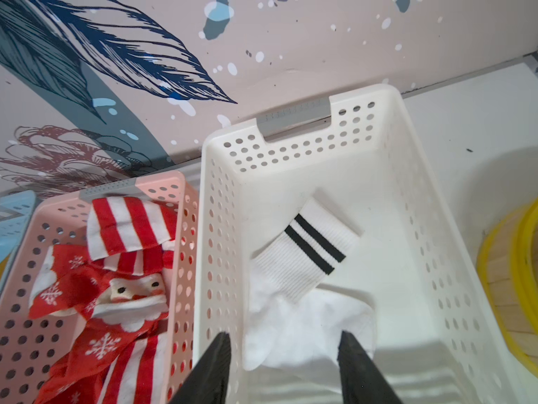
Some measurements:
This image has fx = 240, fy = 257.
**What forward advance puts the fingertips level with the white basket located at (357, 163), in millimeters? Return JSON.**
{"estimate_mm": 229}

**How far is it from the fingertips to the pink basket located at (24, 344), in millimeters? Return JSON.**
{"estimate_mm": 339}

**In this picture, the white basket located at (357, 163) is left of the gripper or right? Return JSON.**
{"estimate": "right"}

